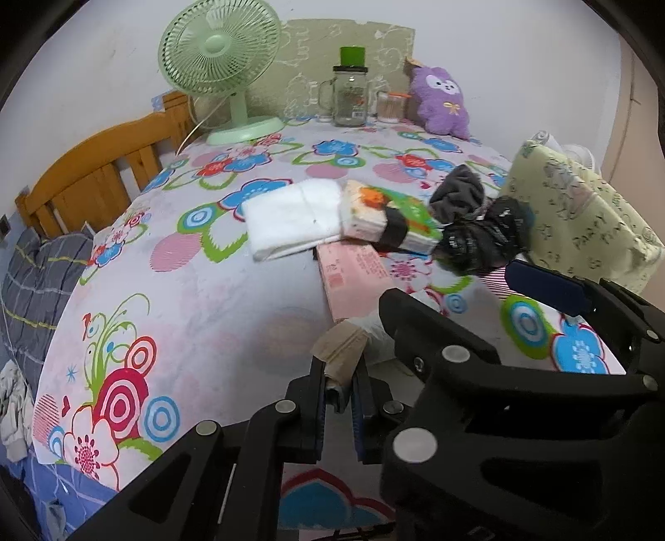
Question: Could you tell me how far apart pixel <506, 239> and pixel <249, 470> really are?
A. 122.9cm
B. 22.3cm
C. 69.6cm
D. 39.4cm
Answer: B

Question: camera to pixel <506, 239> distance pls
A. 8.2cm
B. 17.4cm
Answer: B

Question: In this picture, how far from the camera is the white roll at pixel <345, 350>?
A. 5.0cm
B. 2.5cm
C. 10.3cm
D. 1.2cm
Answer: C

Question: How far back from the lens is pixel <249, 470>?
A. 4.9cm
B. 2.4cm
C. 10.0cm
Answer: A

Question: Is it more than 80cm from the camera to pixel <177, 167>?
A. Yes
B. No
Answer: B

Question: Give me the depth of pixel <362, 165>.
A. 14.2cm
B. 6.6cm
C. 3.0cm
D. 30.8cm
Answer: D

